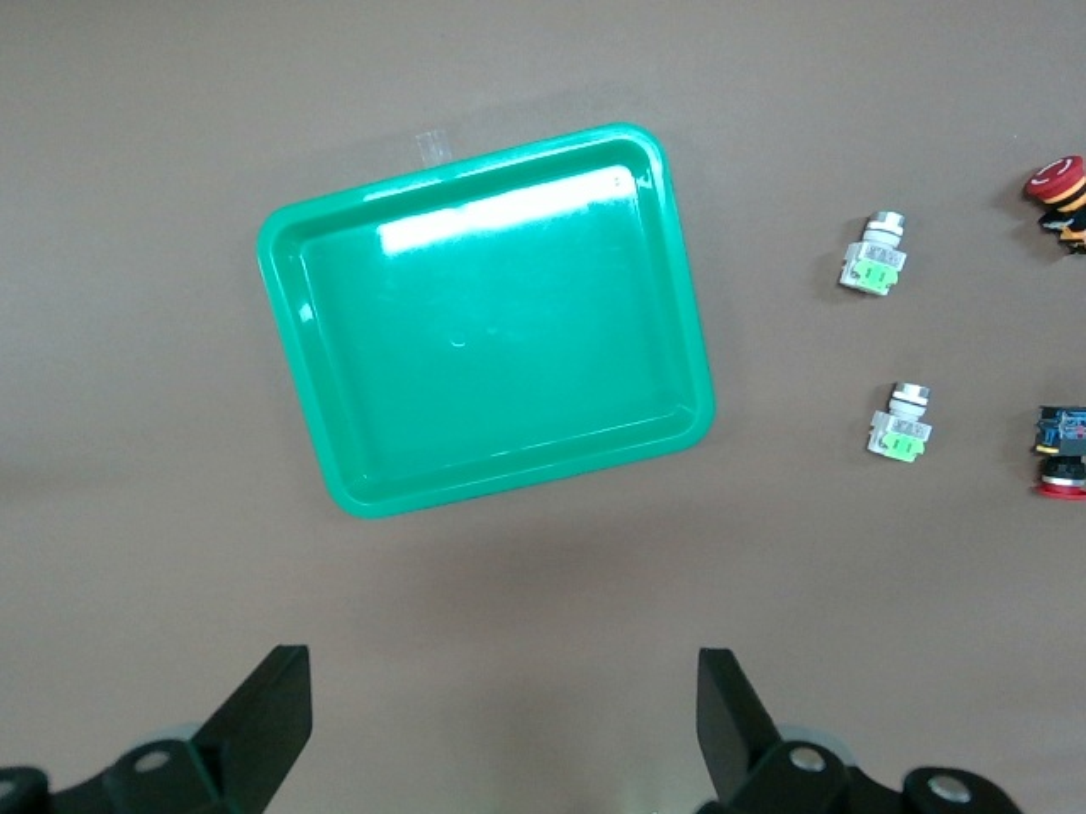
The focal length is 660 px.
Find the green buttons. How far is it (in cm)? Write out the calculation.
Position in the image: (874, 255)
Opposite edges: (862, 292), (892, 213)
Size in pixels = √((892 - 862)² + (292 - 213)²) = 85 px
Physical size ≈ 6.5 cm
Depth = focal length × physical size / size in pixels = 660 × 6.5 / 85 = 50.5 cm
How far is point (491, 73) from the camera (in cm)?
52.0
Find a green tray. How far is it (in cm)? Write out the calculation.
Position in the image: (492, 314)
Opposite edges: (291, 370), (689, 277)
Size in pixels = √((689 - 291)² + (370 - 277)²) = 409 px
Physical size ≈ 32.7 cm
Depth = focal length × physical size / size in pixels = 660 × 32.7 / 409 = 52.8 cm
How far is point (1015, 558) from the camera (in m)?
0.591
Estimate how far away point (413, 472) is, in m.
0.573
